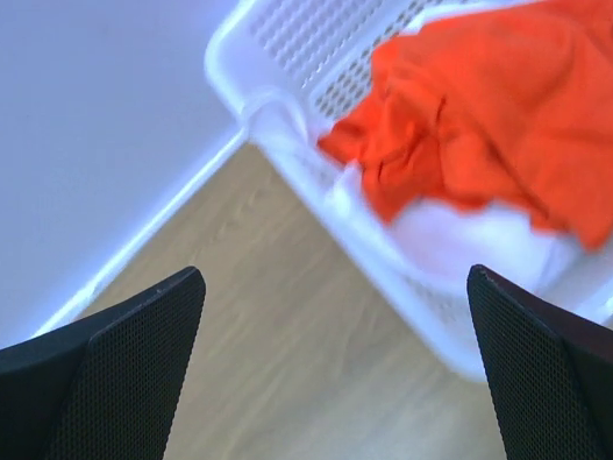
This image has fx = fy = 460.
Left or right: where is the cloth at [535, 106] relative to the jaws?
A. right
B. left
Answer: A
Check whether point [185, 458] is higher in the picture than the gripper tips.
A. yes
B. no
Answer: B
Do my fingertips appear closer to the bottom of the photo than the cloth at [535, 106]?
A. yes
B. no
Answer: A
